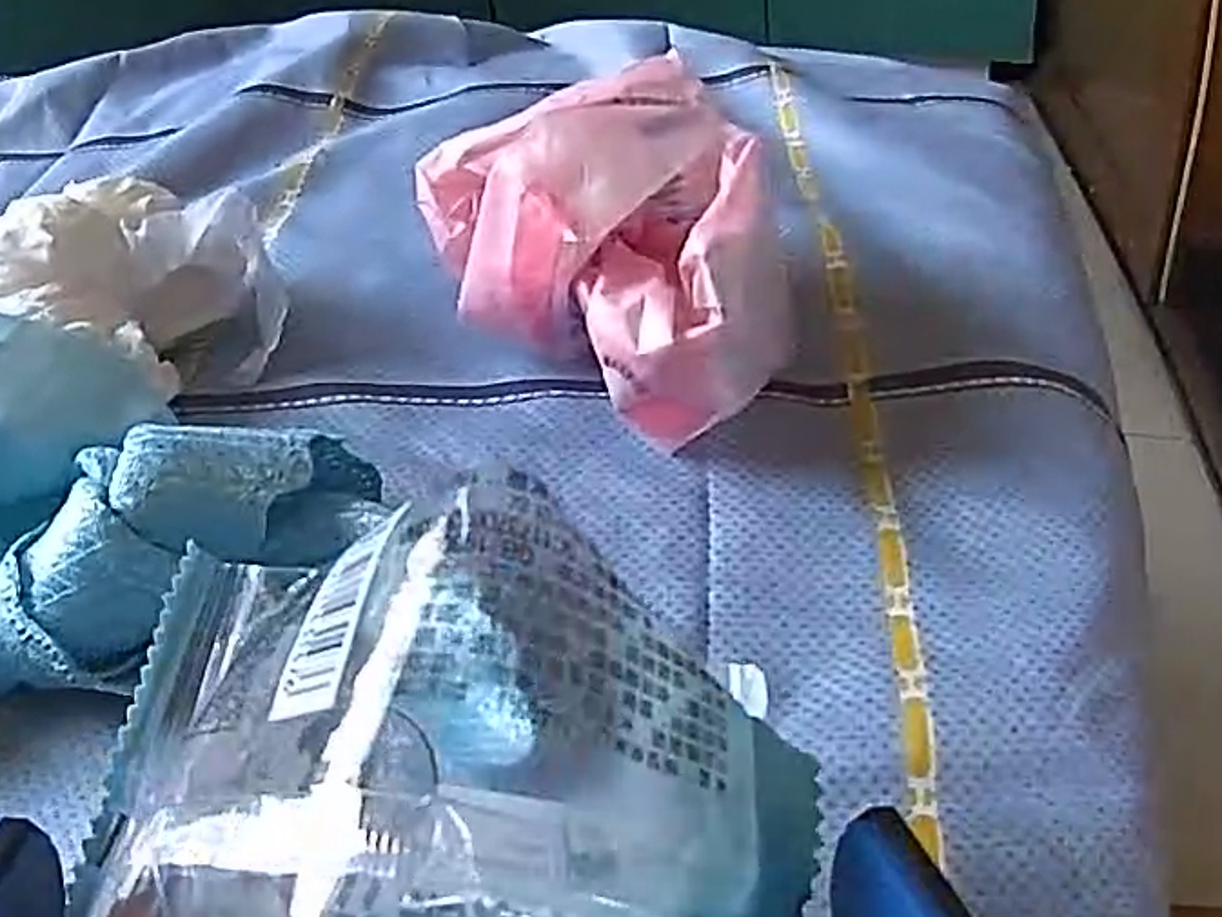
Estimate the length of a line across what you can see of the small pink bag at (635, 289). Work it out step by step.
Real size ≈ 6.9 cm
Edges: (553, 97), (698, 434)
Apparent size = sqrt((698 - 553)^2 + (434 - 97)^2) = 367 px
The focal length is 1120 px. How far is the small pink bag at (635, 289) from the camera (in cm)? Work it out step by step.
Depth = focal length * real size / apparent size = 1120 * 6.9 / 367 = 21.1 cm
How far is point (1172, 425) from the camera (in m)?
0.912
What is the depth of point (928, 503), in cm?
19.8
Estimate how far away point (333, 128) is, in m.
0.355
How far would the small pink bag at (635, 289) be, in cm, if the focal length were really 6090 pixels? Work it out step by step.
Depth = focal length * real size / apparent size = 6090 * 6.9 / 367 = 114.5 cm
